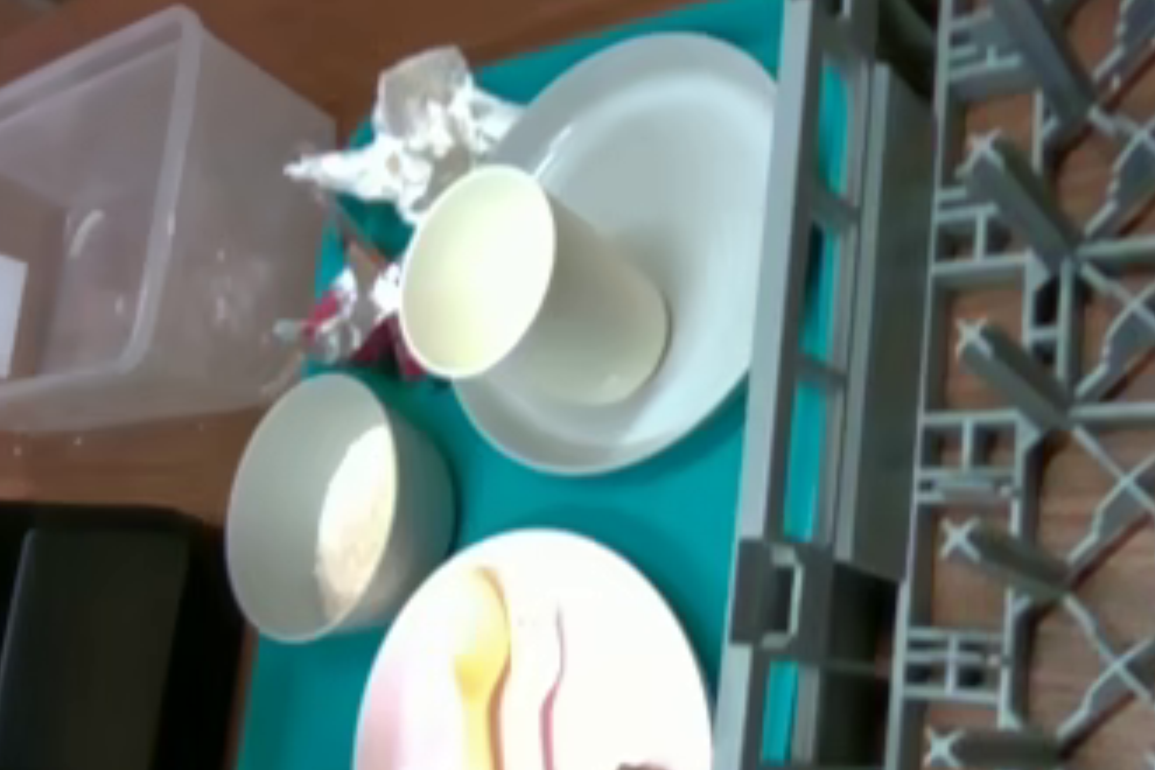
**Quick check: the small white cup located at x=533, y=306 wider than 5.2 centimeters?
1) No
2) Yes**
2) Yes

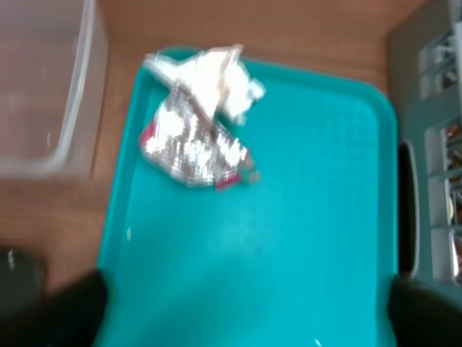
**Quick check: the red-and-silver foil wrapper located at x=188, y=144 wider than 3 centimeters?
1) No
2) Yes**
2) Yes

